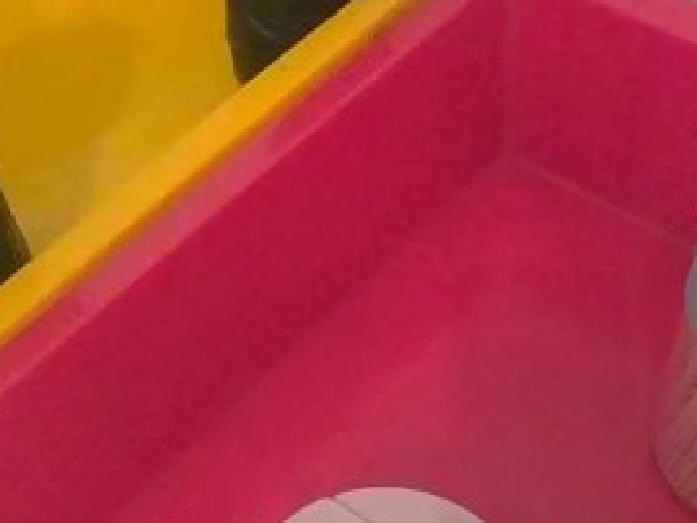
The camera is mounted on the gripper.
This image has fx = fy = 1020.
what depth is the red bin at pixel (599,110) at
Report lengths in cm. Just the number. 29.5
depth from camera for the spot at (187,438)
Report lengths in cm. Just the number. 27.1
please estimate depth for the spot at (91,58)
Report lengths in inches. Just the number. 15.3
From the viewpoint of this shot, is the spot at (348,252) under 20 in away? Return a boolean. true
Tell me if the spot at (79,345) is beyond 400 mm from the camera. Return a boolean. false
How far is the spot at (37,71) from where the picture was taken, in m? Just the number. 0.385
